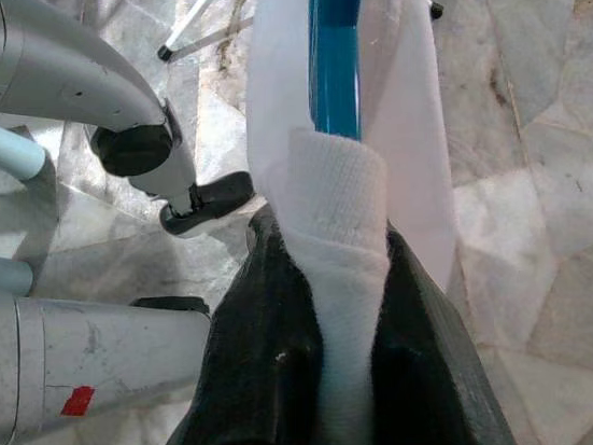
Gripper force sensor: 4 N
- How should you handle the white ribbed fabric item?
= Grip it gently, without stretching it.
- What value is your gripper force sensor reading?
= 4 N
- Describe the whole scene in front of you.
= You are looking down at a pale, marble-like floor, with a white ribbed piece of fabric between the black fingers of your gripper. Beyond it are a blue bar and some more white material. Silvery-white metal parts with black ends stand on the left, along with pale blue cylindrical ends at the edge.
- The blue bar at [337, 47] is how far from the camera? I need it in m. Number only.
= 0.075
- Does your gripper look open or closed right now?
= It looks closed, with white ribbed fabric between its black fingers.
- Say how far the spot at [337, 200] is from the blue bar at [337, 47]. I need it in m. Number only.
= 0.031
